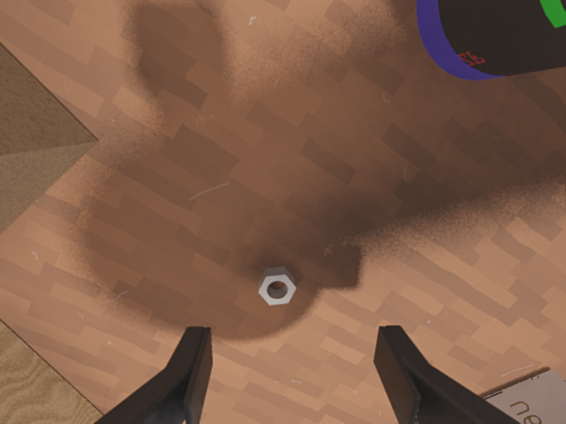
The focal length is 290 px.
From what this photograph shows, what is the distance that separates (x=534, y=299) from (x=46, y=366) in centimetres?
26.8

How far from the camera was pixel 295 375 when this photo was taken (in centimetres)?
17.0

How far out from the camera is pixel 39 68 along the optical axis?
114mm

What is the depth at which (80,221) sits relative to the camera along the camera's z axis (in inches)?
5.27

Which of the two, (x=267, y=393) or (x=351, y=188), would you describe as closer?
(x=351, y=188)

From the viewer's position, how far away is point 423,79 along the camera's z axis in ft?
0.405

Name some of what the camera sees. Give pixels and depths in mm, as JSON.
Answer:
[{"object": "nut", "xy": [280, 293], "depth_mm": 147}]

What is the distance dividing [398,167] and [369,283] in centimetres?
6.1

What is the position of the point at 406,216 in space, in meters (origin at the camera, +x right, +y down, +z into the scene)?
(0.060, 0.002, 0.143)

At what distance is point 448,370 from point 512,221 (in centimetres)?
9.6

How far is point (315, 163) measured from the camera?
0.132m

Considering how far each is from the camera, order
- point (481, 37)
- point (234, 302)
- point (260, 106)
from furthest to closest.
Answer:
point (234, 302) → point (260, 106) → point (481, 37)

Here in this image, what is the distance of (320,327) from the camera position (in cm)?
16.0

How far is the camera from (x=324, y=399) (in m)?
0.177

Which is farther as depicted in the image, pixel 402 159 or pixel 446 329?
pixel 446 329

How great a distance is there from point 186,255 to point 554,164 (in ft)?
0.596

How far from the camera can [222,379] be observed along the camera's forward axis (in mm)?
168

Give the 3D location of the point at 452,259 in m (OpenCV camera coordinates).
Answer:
(0.088, 0.025, 0.152)
